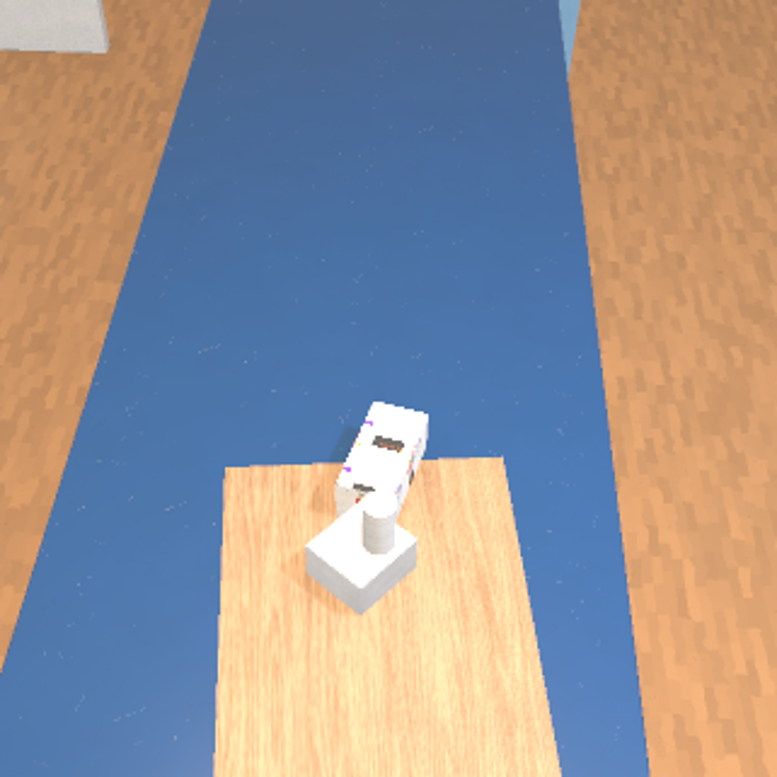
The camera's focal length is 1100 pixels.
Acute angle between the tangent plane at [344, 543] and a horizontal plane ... 0 deg
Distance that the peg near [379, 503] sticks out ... 0.056 m
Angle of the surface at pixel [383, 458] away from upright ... 90 deg
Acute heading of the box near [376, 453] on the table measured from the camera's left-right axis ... 72 deg
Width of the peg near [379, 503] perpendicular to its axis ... 0.030 m
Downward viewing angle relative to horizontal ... 45 deg
